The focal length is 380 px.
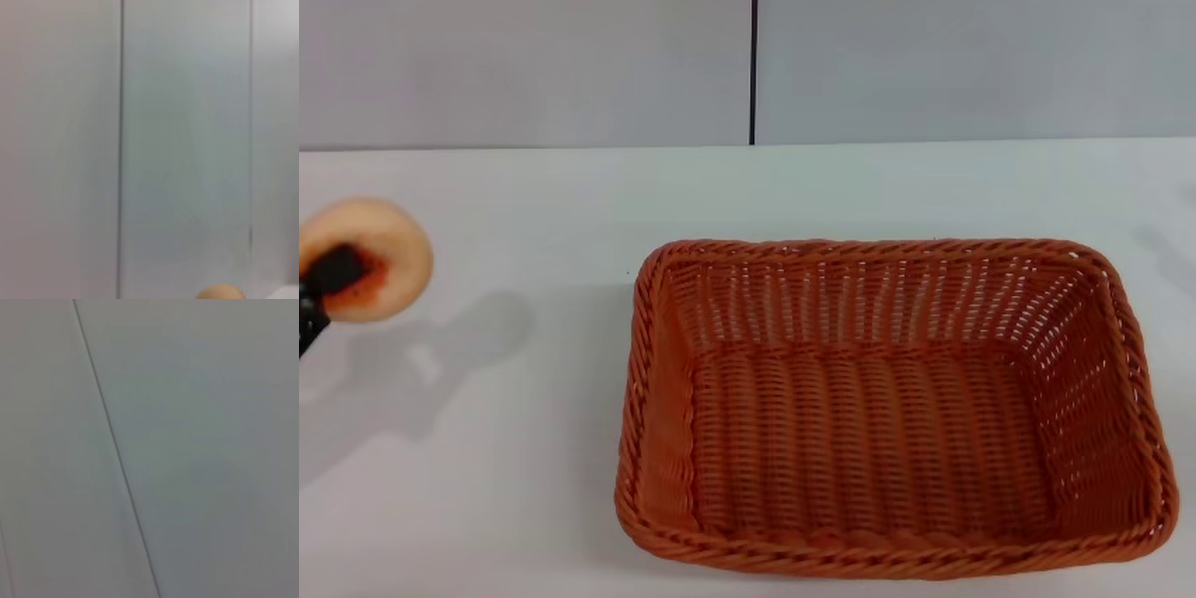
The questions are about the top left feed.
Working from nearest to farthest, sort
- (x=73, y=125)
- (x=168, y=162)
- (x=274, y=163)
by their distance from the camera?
1. (x=73, y=125)
2. (x=168, y=162)
3. (x=274, y=163)

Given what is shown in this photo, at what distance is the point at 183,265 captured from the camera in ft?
1.959

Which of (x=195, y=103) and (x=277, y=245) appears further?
(x=277, y=245)

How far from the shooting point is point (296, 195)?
91.4cm

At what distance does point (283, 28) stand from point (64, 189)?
653 mm

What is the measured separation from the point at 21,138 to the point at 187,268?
0.366 m

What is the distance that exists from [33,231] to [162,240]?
23.1cm

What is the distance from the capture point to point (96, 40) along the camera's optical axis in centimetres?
43.4

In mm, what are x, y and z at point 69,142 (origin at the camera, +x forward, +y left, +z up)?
(404, 86, 8)

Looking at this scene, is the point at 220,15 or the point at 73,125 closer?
the point at 73,125

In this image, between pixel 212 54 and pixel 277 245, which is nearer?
pixel 212 54

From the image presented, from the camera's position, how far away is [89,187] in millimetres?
432

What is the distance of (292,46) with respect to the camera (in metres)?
0.877

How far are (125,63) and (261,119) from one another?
399mm

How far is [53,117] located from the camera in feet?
1.260

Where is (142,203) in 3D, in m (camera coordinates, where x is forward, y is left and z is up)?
(0.515, 0.010, -0.073)

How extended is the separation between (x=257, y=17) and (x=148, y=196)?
1.450ft

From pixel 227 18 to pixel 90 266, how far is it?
468 mm

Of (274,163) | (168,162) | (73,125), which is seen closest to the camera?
(73,125)

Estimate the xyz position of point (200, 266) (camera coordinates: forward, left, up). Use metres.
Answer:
(0.632, -0.083, -0.192)

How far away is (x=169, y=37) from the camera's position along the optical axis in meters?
0.543

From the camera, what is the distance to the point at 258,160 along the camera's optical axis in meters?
0.776

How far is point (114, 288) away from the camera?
19.11 inches
